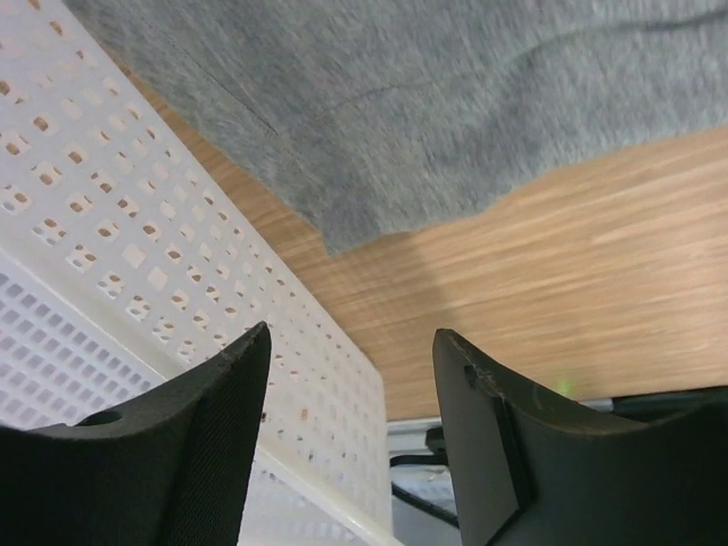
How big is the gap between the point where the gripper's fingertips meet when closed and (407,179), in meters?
0.067

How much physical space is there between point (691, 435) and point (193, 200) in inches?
6.96

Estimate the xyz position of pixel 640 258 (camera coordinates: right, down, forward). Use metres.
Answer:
(0.117, -0.007, 0.188)

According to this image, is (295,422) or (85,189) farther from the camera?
(295,422)

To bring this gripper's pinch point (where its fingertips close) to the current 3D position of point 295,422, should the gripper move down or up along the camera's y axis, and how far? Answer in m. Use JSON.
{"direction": "down", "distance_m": 0.039}

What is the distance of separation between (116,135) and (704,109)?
7.38 inches

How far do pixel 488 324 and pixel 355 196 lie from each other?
102 millimetres

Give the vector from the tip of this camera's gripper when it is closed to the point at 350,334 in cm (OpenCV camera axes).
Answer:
(-0.5, 1.8, 12.1)

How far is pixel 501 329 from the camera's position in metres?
0.237

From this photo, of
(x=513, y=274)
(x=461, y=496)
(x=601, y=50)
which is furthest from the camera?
(x=513, y=274)

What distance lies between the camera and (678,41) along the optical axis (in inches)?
4.85

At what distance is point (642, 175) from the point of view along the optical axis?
6.41 inches

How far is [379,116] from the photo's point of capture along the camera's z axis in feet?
0.557

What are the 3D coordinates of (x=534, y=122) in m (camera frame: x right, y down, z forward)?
(0.052, -0.047, 0.137)

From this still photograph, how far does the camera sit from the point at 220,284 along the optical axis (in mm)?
172

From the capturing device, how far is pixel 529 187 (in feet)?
0.578

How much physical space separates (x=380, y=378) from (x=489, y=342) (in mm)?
69

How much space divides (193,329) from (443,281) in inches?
4.81

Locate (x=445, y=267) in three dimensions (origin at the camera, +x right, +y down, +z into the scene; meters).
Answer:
(0.039, -0.004, 0.217)

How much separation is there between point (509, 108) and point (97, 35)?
0.158m

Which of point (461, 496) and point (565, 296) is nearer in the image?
point (461, 496)

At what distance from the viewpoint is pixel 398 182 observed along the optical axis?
0.605 feet

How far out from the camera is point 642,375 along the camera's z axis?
238 mm

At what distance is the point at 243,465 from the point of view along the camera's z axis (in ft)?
0.359

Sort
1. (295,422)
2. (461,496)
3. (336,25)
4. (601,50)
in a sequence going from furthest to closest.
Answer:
(295,422), (336,25), (601,50), (461,496)

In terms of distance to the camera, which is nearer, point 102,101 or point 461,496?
point 461,496

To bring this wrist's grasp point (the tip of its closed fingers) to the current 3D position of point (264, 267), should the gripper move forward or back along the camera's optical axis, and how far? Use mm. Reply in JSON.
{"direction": "forward", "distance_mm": 58}
